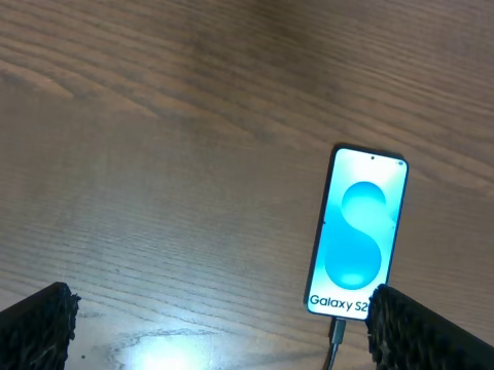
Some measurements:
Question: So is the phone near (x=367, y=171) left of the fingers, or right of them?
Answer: I'd say right.

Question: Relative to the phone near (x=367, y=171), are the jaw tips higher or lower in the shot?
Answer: The jaw tips are lower in the shot.

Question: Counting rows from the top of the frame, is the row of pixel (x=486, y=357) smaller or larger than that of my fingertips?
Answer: The row number is larger for pixel (x=486, y=357).

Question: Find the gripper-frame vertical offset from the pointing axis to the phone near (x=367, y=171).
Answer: Shift 5.1 cm down.

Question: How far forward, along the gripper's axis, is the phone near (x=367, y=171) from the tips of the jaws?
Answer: Roughly 21.3 cm.

